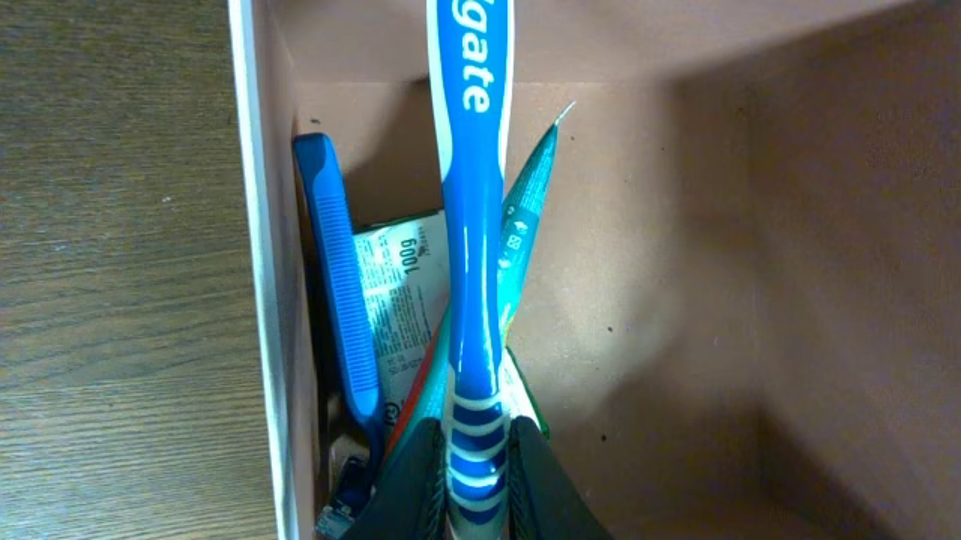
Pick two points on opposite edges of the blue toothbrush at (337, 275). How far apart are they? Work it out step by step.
Actual size ≈ 10.5 cm
Edge pixels: (317, 134), (369, 486)
Size in the image = √((369 - 317)² + (486 - 134)²) = 356 px
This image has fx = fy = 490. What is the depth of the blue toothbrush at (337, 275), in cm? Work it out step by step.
Depth = focal length × actual size / size in the image = 490 × 10.5 / 356 = 14.5 cm
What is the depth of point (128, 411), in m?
0.166
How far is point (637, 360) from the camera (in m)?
0.209
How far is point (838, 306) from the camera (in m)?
0.180
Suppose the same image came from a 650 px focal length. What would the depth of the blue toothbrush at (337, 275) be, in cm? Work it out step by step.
Depth = focal length × actual size / size in the image = 650 × 10.5 / 356 = 19.2 cm
